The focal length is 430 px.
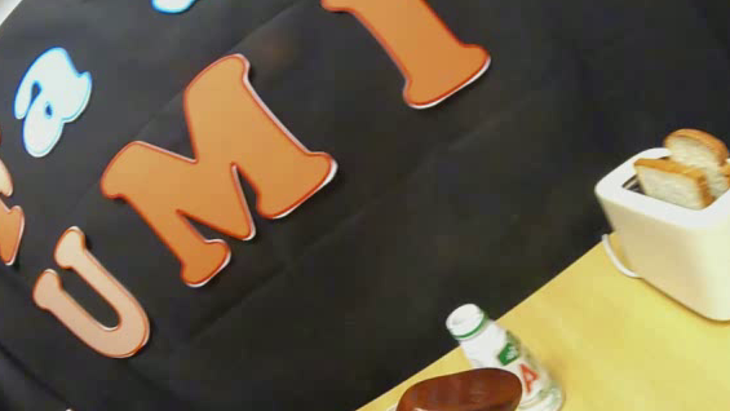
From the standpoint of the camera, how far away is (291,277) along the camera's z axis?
0.73 meters

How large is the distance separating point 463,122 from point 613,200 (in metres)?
0.30

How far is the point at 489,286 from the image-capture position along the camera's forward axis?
0.72 meters

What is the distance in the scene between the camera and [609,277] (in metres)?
0.54

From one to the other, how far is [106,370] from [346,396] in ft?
2.05

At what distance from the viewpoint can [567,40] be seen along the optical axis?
61.0 cm

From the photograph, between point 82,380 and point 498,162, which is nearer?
point 498,162

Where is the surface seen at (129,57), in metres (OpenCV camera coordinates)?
(-0.458, -0.334, 0.655)

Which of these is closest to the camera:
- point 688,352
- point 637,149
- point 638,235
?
point 688,352

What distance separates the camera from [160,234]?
2.362ft

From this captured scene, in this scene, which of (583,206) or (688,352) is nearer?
(688,352)

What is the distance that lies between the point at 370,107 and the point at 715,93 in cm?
68.1

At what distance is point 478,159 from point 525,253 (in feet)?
0.70

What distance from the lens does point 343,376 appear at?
78.0 centimetres

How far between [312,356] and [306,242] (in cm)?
27.0

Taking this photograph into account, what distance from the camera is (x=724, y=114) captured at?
578mm

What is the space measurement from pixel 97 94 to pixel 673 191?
93.9 cm

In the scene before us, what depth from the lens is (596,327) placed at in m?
0.47

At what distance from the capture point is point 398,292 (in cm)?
73.2

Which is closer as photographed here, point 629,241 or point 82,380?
point 629,241

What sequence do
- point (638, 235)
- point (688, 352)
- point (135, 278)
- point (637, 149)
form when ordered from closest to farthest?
1. point (688, 352)
2. point (638, 235)
3. point (637, 149)
4. point (135, 278)

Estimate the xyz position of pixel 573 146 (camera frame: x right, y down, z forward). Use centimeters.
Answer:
(35.7, -12.6, 65.3)

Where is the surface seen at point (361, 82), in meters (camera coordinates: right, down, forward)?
(-0.011, -0.230, 0.654)
